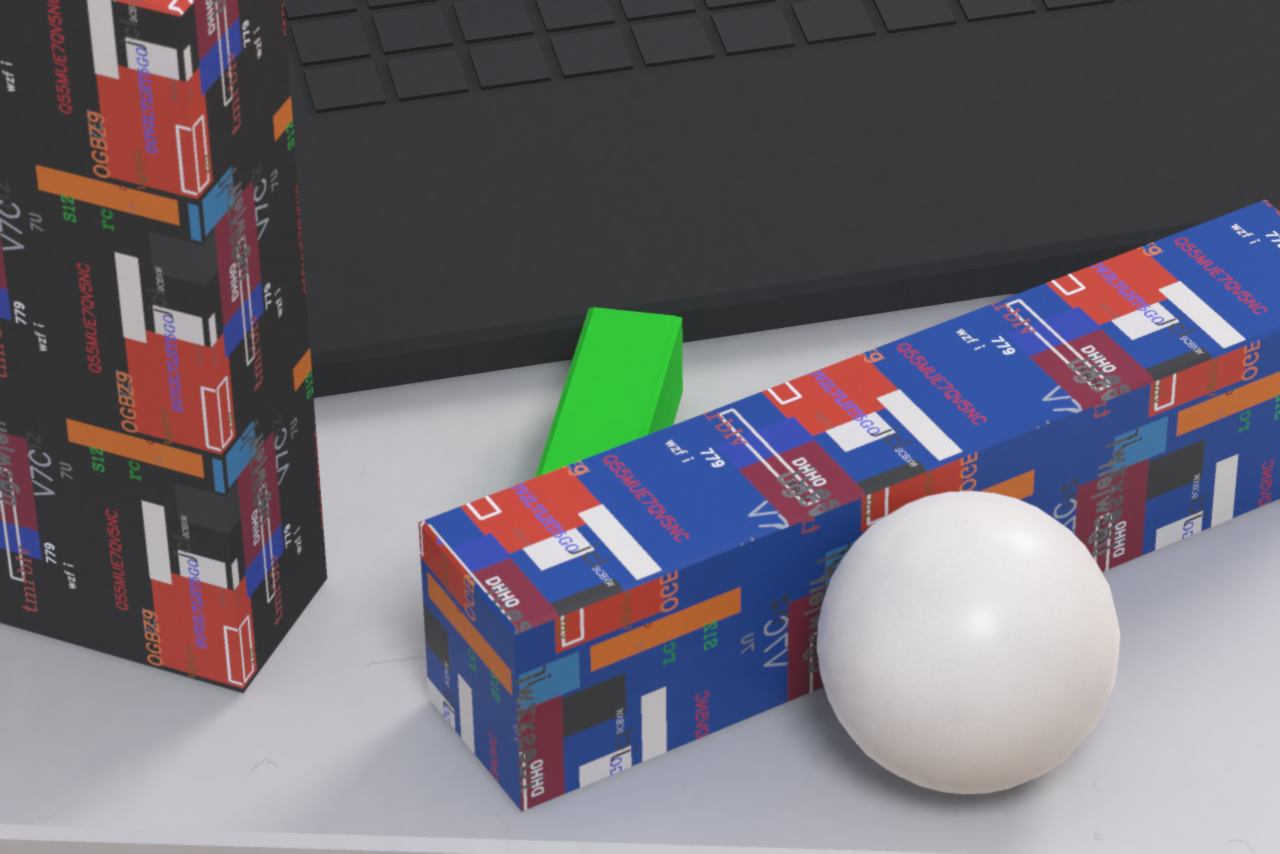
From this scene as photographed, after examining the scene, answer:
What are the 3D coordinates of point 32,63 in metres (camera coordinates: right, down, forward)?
(-0.108, -0.065, 0.808)

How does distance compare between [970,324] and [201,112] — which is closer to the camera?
[201,112]

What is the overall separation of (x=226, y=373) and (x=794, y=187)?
0.194m

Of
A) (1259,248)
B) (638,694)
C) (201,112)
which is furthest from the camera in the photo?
(1259,248)

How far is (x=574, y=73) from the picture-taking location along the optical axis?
3.374ft

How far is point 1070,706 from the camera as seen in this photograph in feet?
2.739

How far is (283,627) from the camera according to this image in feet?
2.946

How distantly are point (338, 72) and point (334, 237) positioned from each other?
6.1cm

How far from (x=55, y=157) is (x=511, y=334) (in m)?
0.162

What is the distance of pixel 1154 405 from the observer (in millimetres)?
891

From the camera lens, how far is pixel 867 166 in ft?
3.284

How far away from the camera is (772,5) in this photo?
105.0 centimetres

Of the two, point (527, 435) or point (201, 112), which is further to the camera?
point (527, 435)

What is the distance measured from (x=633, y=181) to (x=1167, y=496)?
155mm

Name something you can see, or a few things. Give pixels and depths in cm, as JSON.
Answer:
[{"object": "ball", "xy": [968, 642], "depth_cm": 82.6}]

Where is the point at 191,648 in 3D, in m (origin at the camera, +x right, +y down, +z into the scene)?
(-0.087, 0.043, 0.885)

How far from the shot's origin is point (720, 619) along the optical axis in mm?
859

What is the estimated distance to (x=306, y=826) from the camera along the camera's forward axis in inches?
33.83
